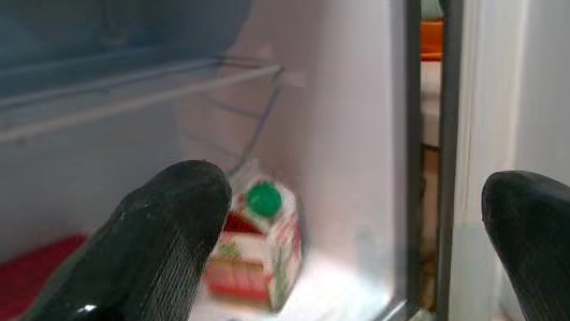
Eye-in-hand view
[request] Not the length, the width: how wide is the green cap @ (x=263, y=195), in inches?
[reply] Looks like 1.2 in.
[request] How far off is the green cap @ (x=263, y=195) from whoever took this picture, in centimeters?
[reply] I'd say 35.7 cm.
